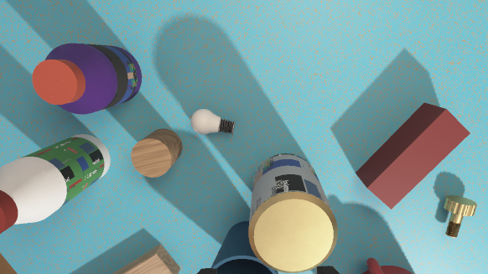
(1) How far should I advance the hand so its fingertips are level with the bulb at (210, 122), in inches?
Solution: Roughly 8.7 in.
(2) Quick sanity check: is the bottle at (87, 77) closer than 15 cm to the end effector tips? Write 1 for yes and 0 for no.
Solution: 0
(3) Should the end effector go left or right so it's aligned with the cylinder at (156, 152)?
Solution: Going by the photo, left.
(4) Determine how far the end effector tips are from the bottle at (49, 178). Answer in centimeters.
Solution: Around 20.9 cm to the bottle at (49, 178).
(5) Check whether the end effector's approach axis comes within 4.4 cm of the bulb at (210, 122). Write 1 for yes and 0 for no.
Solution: 0
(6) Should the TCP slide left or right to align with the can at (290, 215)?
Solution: Right!
